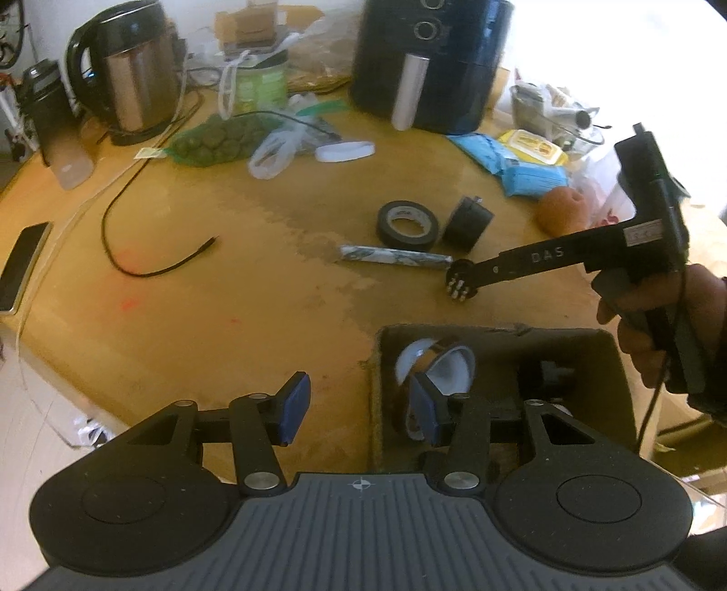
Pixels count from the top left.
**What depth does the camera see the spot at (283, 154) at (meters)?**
Roughly 0.432 meters.

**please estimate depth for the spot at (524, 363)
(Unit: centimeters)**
Roughly 29.2 centimeters.

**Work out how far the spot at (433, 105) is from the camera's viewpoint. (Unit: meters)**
Roughly 0.498 meters.

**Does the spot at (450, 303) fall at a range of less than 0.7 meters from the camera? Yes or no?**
Yes.

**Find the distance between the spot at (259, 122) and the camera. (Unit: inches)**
Roughly 17.1 inches.

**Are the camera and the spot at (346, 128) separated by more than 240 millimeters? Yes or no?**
Yes.

